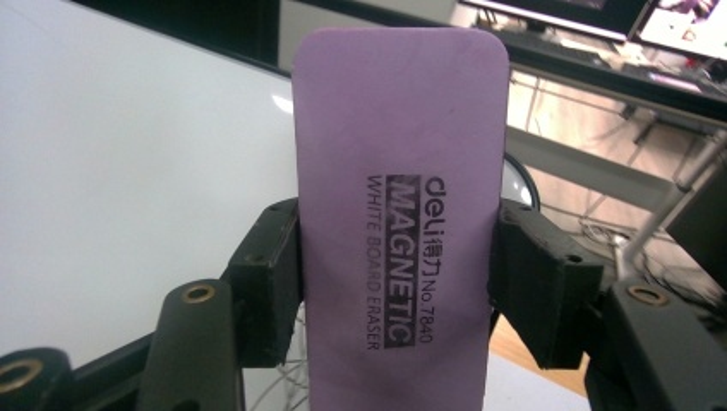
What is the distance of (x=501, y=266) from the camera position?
87 mm

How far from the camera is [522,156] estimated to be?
1647 millimetres

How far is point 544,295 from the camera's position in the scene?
0.240ft

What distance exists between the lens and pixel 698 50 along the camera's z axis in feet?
4.027

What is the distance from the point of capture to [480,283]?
91mm

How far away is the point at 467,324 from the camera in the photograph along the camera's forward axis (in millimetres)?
92

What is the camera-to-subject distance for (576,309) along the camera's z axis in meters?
0.070

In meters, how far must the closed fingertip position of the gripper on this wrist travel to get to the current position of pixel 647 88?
0.984

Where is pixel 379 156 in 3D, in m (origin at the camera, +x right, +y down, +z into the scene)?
(0.004, -0.011, 0.084)

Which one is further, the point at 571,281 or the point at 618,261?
the point at 618,261

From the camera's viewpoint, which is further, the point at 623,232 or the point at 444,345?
the point at 623,232

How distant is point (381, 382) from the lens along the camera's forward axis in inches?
3.68

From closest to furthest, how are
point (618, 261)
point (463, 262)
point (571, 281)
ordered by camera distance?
1. point (571, 281)
2. point (463, 262)
3. point (618, 261)

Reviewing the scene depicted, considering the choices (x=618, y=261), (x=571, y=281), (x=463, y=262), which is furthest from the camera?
(x=618, y=261)

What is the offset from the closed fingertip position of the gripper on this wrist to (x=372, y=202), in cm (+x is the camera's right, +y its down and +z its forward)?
(-0.6, -0.7, -2.6)

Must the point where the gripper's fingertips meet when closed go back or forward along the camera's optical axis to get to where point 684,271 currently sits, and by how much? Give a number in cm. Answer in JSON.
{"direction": "forward", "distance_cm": 152.1}

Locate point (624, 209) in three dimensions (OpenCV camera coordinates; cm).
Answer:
(141.8, 2.6, 200.2)

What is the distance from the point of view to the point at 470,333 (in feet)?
0.302

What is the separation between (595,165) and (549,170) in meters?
0.174

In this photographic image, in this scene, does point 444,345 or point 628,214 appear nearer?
point 444,345

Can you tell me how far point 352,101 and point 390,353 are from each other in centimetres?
6.1

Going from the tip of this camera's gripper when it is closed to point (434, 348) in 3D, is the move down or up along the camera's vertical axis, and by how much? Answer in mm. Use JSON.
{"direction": "down", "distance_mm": 29}

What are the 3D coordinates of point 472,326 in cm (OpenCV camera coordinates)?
(2.7, 3.0, 9.2)

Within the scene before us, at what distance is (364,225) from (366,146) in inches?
0.72

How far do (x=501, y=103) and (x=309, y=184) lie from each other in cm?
4.6

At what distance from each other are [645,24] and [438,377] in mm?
1643

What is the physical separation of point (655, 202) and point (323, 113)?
1.836 meters
